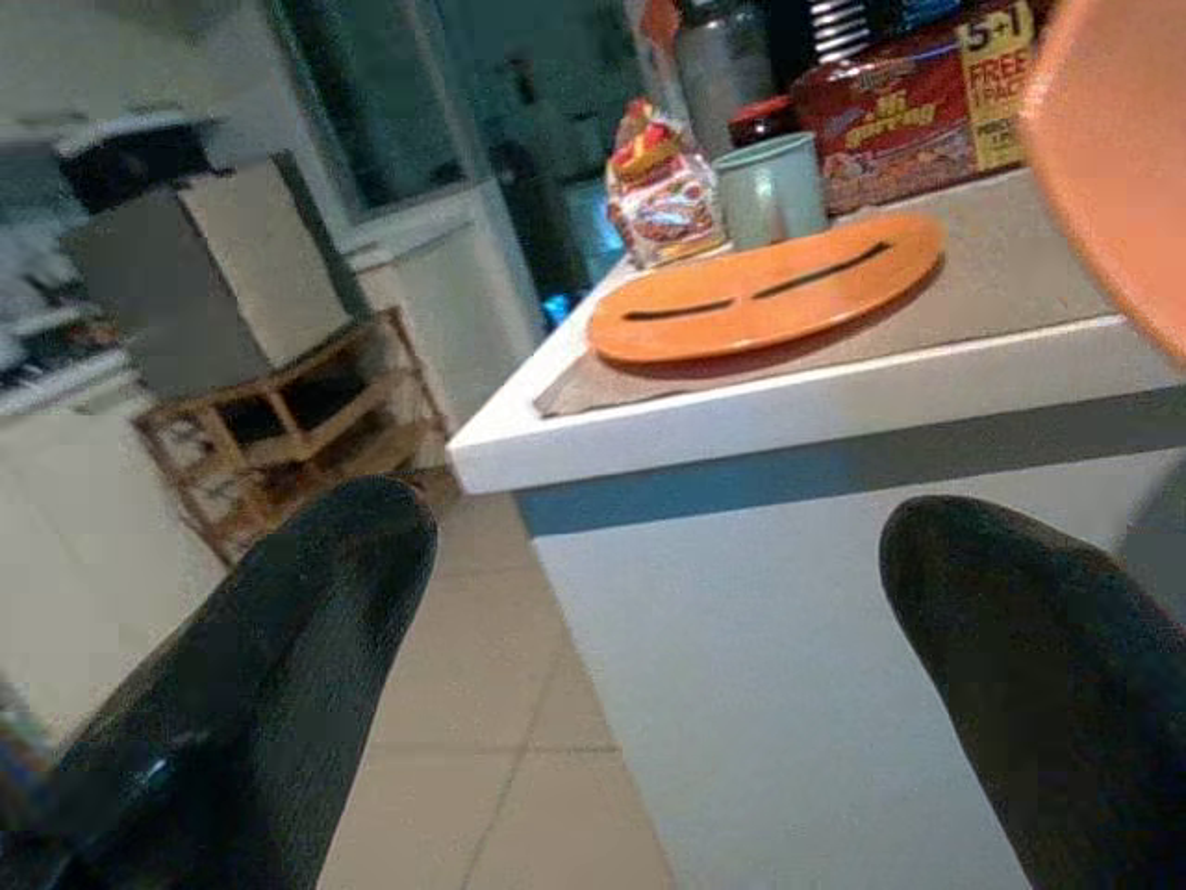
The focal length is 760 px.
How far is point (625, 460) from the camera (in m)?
0.39
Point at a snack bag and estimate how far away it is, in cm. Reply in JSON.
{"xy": [664, 182], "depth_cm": 66.8}
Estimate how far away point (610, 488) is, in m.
0.42
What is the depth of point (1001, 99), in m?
0.57
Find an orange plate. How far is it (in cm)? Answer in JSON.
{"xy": [764, 292], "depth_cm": 46.7}
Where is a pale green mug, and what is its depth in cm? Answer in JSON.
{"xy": [773, 190], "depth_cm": 54.9}
